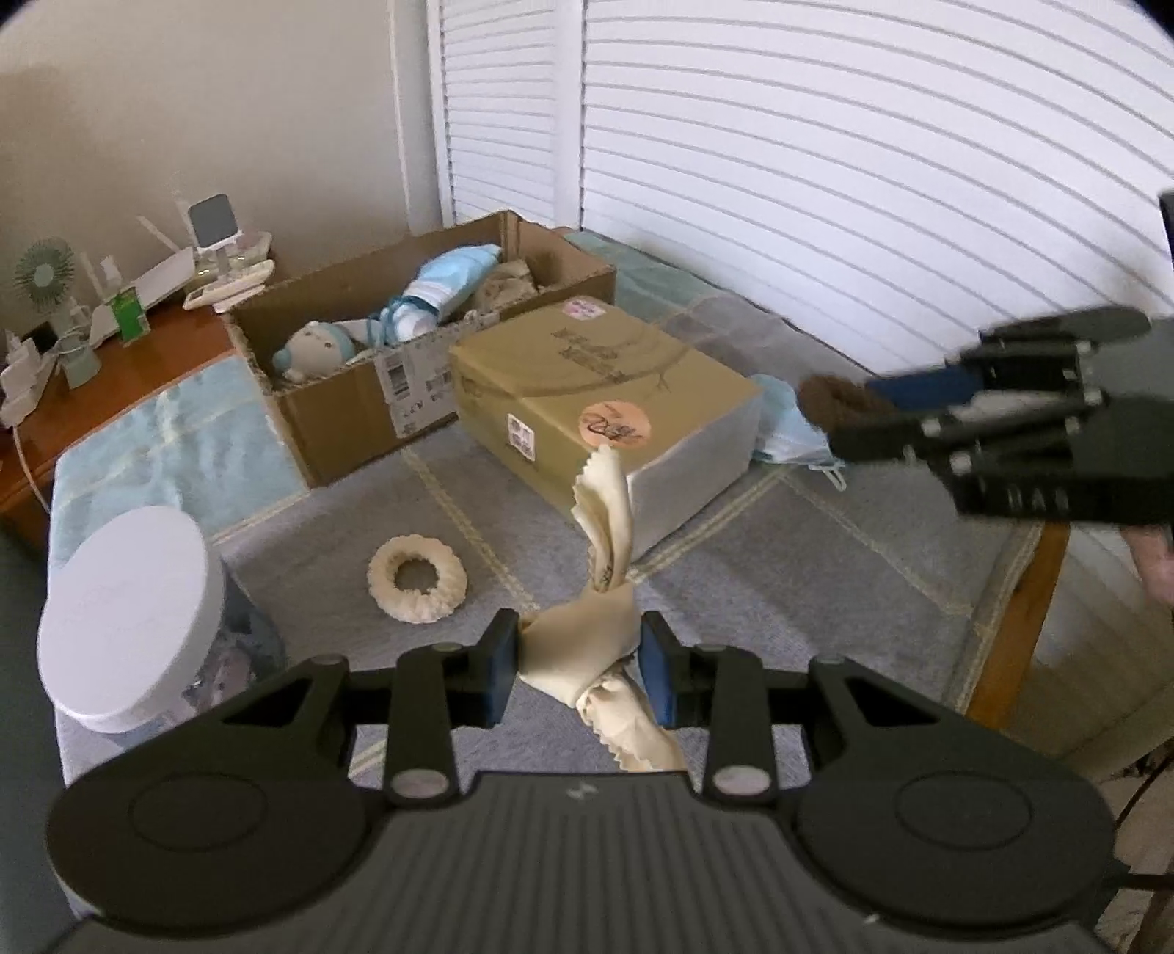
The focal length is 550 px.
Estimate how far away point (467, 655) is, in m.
0.104
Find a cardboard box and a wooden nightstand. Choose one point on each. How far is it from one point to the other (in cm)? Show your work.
Cardboard box: pixel (572, 376), depth ≈ 24.5 cm
Wooden nightstand: pixel (181, 343), depth ≈ 52.4 cm
Offset across the image ≈ 50.5 cm
Depth offset = 52.4 - 24.5 = 27.9 cm
Total distance = √(offset across the image² + depth offset²) = √(50.5² + 27.9²) = 57.7 cm
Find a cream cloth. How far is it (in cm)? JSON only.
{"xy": [577, 643], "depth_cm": 14.2}
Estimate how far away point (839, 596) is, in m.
0.233
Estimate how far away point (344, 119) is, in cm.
71.5
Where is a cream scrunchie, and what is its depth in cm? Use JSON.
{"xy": [401, 604], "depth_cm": 22.2}
